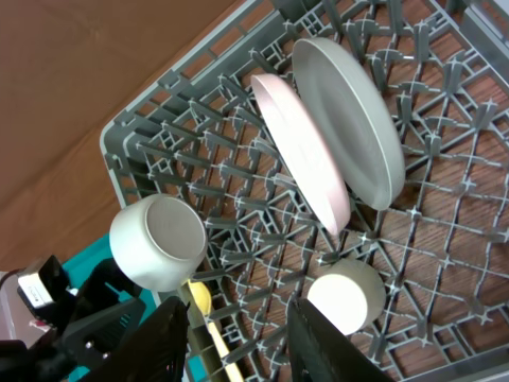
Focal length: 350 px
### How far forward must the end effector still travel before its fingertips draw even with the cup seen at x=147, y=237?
23.8 centimetres or so.

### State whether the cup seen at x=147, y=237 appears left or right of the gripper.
Pretty sure it's left.

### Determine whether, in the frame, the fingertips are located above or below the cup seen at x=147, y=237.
In the frame, the fingertips are below the cup seen at x=147, y=237.

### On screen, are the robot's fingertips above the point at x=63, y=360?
Yes.

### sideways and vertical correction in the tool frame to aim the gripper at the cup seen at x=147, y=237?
Shift 9.4 centimetres to the left and 12.6 centimetres down.

